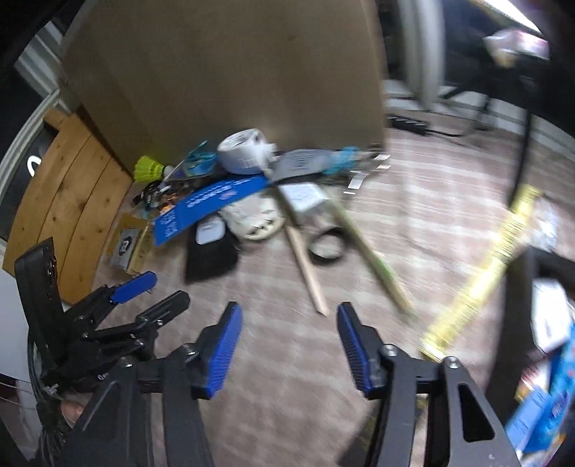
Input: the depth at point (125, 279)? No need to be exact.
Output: Roughly 31cm.
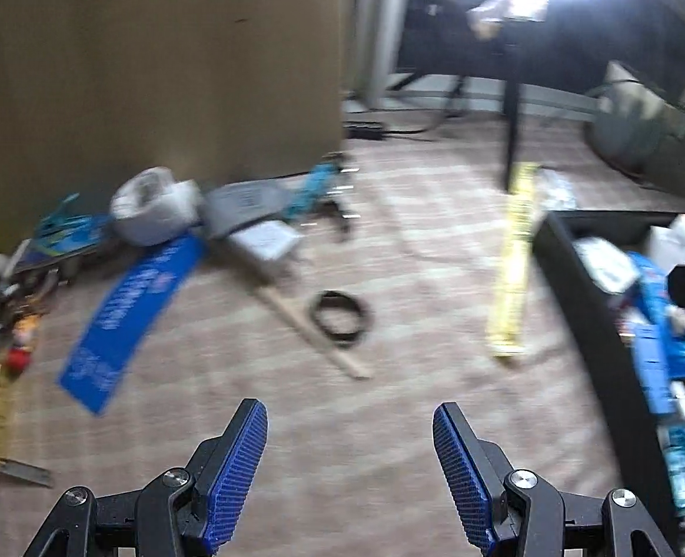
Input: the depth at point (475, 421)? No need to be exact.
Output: Roughly 21cm.
